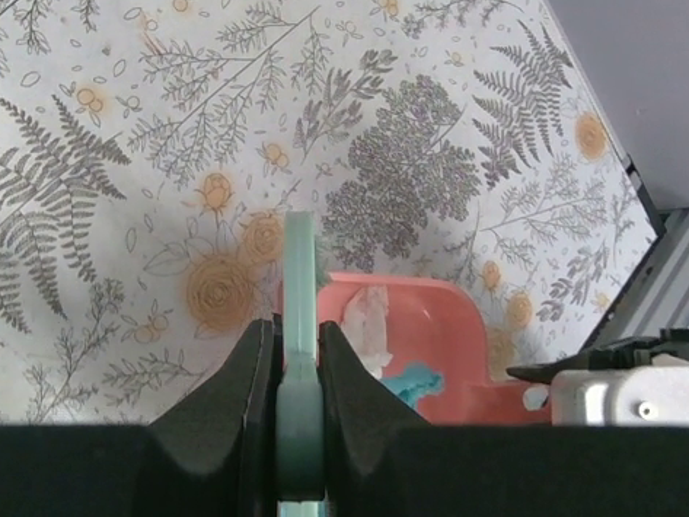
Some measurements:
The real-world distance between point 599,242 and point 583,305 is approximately 5.8 centimetres.
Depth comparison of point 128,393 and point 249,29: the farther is point 249,29.
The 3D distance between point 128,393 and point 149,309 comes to 4.4 centimetres.
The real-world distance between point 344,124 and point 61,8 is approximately 17.7 centimetres.
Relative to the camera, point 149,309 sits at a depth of 32.3 centimetres.
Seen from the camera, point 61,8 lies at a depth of 30.5 centimetres.
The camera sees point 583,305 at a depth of 52.8 centimetres.
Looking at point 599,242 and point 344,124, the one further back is point 599,242.
